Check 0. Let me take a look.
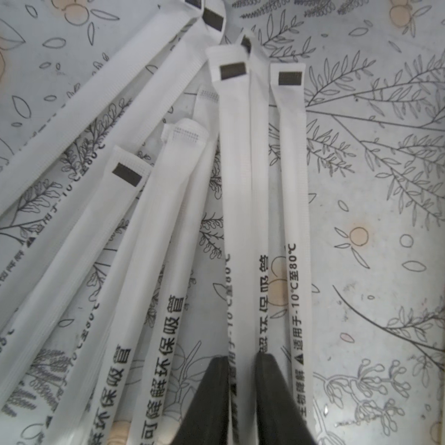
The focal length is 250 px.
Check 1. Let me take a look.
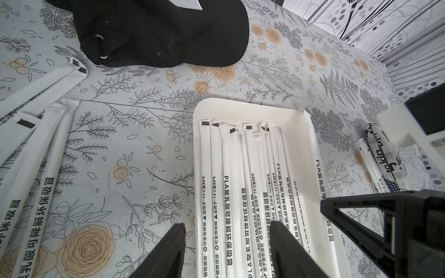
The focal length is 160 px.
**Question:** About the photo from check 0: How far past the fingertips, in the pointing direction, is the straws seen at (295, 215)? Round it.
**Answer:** Approximately 3 centimeters

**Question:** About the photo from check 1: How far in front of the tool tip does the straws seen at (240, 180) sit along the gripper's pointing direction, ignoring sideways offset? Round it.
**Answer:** Approximately 9 centimeters

